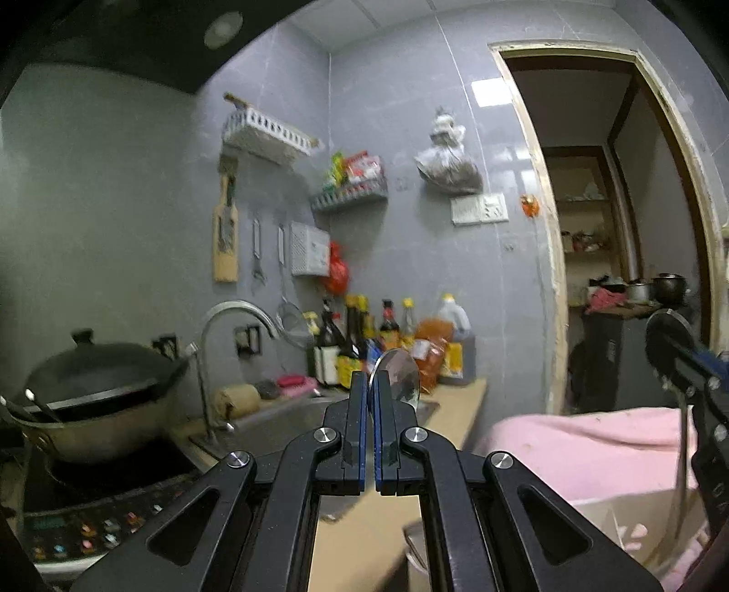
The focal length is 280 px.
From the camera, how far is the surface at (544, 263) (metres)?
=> 0.678 m.
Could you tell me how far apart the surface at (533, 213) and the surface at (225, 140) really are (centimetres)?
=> 89.0 cm.
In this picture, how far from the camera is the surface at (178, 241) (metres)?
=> 0.516 m.
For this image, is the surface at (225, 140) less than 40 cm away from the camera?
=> No.
